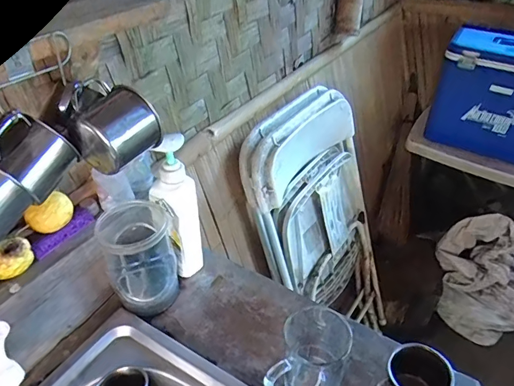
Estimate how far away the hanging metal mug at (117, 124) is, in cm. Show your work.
Opposite edges: (81, 153), (152, 106)
Real span ≈ 8.4 cm
Apparent span = √((152 − 81)² + (153 − 106)²) = 85 px
Focal length ≈ 420 px
Distance = focal length × real span ÷ apparent span = 420 × 8.4 ÷ 85 = 41.5 cm
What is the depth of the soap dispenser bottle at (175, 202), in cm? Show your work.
Opposite edges: (166, 134), (185, 278)
Real span ≈ 22.1 cm
Apparent span = √((185 − 166)² + (278 − 134)²) = 145 px
Distance = focal length × real span ÷ apparent span = 420 × 22.1 ÷ 145 = 64.0 cm
